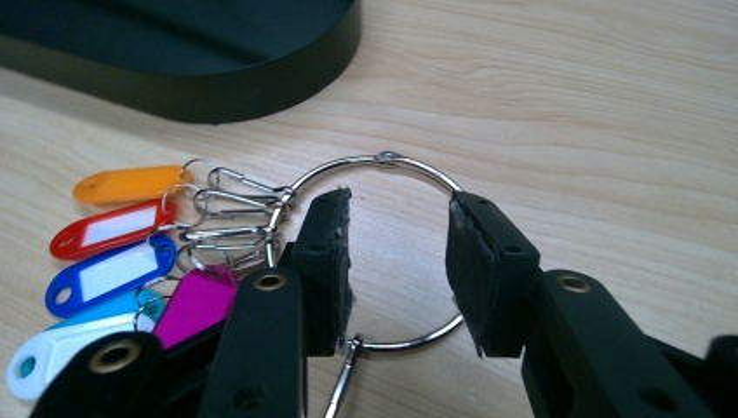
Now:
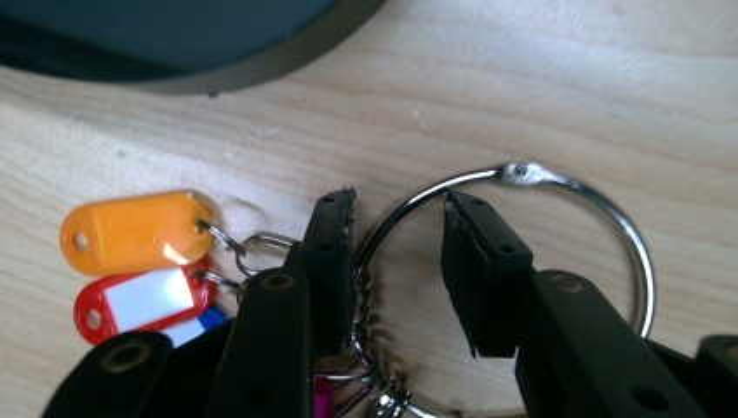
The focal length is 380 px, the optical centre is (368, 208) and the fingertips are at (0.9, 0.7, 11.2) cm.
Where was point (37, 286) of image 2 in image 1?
[36, 225]
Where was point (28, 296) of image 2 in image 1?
[22, 233]
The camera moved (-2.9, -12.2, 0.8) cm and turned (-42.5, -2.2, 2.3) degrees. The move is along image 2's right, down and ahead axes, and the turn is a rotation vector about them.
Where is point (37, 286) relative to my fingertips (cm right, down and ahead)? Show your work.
Match in image 1: (36, 225)
Lens distortion: small
Corrected for the turn = (36, 225) rotated by (42.5, 2.2, -2.3) degrees = (-31, -84)
Parallax in y = -84 - 286 = -370 px
Pixels from centre = -84 - 208 = -292 px
Depth = (focal length × move down - pixels from centre × move ahead) / parallax = (380 × (-12.2) - (-292) × 0.8) / (-370) = (-4636 - (-233.6)) / (-370) = -4402.4 / (-370) = 11.9 cm
Right of the camera = (x - centre x) × depth / focal length = (37 - 368) × 11.9 / 380 = -10.4 cm
Down from the camera = (y - centre y) × depth / focal length = (286 - 208) × 11.9 / 380 = 2.4 cm
Offset = (right, down, depth) - fingertips = (-10.4, 2.4, 11.9) - (0.9, 0.7, 11.2) = (-11.3, 1.7, 0.7) cm
Between the fingers? no
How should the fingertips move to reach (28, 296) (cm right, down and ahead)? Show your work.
Match in image 1: (22, 233)
Lens distortion: small
Corrected for the turn = (22, 233) rotated by (42.5, 2.2, -2.3) degrees = (-39, -71)
Parallax in y = -71 - 296 = -367 px
Pixels from centre = -71 - 208 = -279 px
Depth = (focal length × move down - pixels from centre × move ahead) / parallax = (380 × (-12.2) - (-279) × 0.8) / (-367) = (-4636 - (-223.2)) / (-367) = -4412.8 / (-367) = 12.0 cm
Right of the camera = (x - centre x) × depth / focal length = (28 - 368) × 12.0 / 380 = -10.7 cm
Down from the camera = (y - centre y) × depth / focal length = (296 - 208) × 12.0 / 380 = 2.8 cm
Offset = (right, down, depth) - fingertips = (-10.7, 2.8, 12.0) - (0.9, 0.7, 11.2) = (-11.6, 2.1, 0.8) cm
Between the fingers? no
